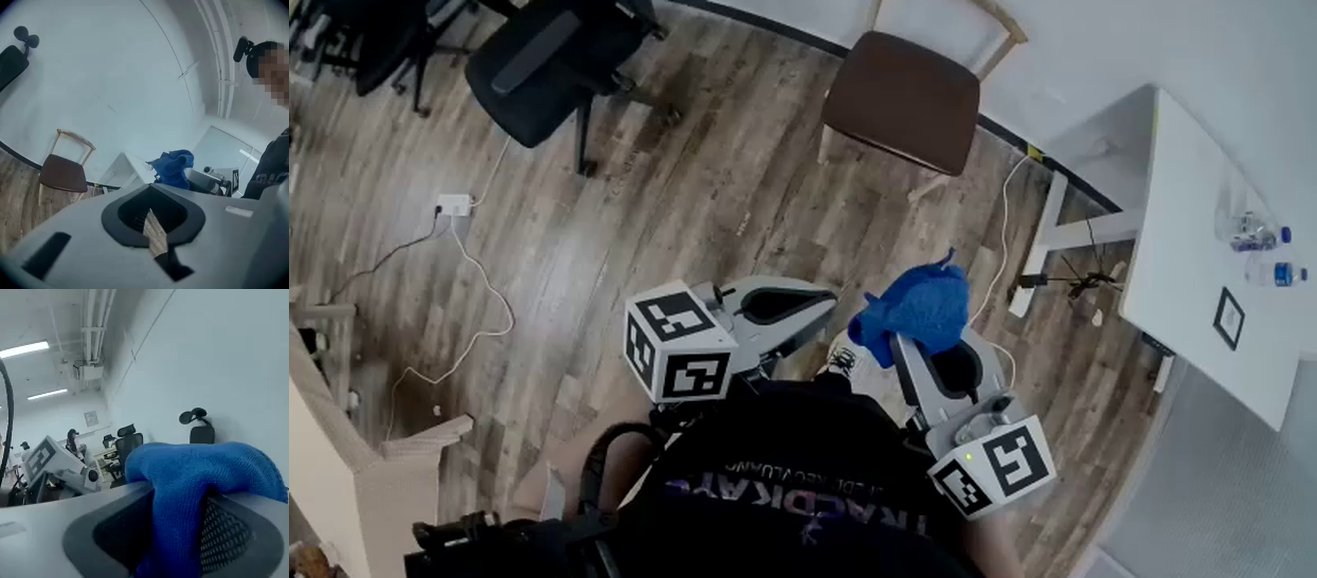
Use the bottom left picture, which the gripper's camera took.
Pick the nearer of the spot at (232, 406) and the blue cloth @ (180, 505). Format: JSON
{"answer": "blue cloth @ (180, 505)"}

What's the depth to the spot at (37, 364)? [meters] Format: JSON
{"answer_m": 3.598}

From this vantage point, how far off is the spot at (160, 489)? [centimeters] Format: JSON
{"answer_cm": 9.3}

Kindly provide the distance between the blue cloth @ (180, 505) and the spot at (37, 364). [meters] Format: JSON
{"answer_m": 4.795}

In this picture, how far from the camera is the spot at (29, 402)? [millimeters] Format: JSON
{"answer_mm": 4838}

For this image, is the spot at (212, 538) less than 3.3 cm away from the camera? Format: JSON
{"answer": false}

